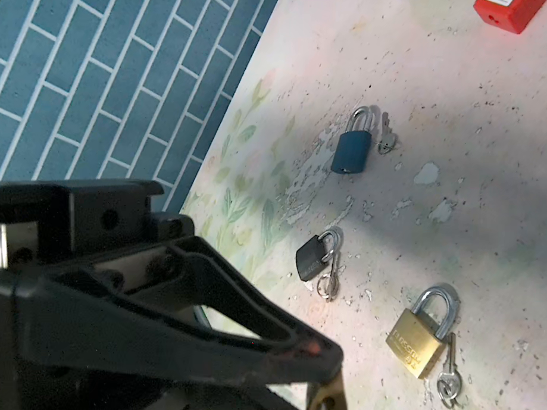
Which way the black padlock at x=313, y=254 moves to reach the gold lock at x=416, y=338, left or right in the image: right.
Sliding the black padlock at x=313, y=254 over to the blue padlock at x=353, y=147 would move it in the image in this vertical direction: up.
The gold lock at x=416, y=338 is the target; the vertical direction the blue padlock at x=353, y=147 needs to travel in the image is down.
